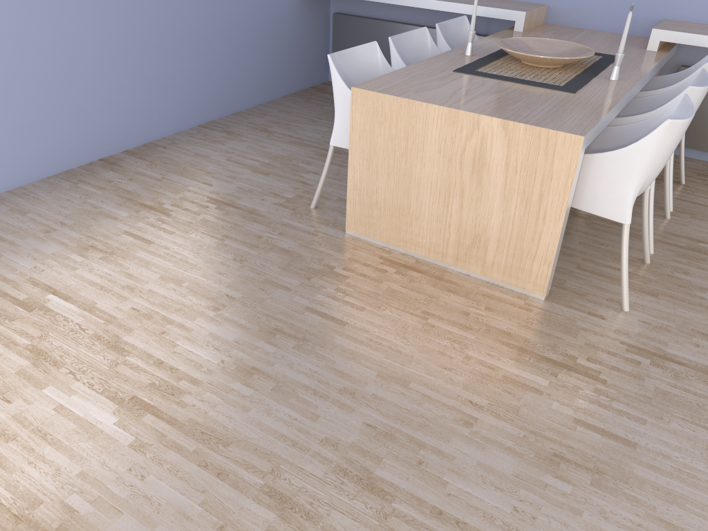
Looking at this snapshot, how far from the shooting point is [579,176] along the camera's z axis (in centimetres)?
244

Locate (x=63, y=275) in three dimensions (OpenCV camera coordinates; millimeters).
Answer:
(-1229, 42, 2592)

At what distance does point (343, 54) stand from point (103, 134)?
1601mm

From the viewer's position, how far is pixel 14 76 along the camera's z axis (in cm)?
312

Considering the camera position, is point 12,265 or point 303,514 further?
point 12,265

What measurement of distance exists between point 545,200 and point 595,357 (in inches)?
24.6

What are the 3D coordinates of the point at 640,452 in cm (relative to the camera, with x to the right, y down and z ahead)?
(88, 57, 188)

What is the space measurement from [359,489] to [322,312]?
86cm

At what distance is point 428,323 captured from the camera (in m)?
2.41

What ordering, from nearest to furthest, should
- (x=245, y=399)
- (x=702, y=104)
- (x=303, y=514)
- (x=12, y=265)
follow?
(x=303, y=514)
(x=245, y=399)
(x=12, y=265)
(x=702, y=104)

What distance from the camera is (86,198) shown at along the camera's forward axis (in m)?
3.24

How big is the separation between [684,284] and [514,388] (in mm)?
1177

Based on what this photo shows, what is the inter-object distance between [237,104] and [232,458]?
334cm

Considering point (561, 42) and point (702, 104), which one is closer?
point (561, 42)

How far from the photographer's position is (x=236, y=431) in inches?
74.2

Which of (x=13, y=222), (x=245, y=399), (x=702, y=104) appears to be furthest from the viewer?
(x=702, y=104)

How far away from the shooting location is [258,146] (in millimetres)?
4011

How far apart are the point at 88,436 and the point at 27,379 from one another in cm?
37

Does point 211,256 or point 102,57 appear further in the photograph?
point 102,57

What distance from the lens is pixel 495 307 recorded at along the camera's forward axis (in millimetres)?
2528

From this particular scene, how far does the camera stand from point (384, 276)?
269 cm

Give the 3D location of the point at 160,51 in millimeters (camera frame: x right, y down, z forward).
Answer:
(-1213, -1338, 3834)

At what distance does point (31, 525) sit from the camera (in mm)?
1582
